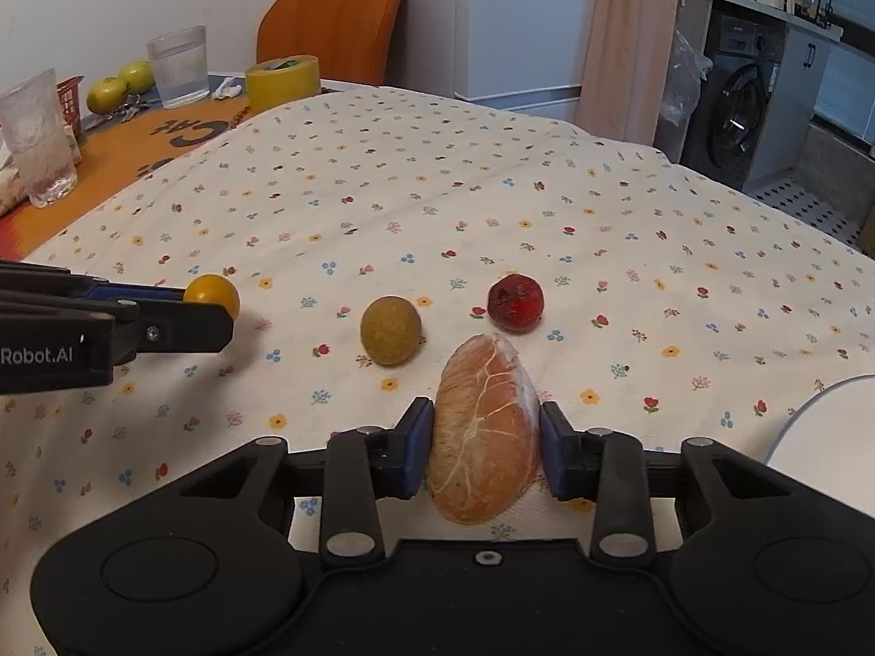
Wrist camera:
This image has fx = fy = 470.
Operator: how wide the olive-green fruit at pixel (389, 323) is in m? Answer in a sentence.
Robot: It measures about 0.024 meters.
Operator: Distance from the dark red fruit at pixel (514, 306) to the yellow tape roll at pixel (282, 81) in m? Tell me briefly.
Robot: ~0.355 meters
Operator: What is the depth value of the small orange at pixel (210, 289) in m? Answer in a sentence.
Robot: The depth is 0.159 meters.
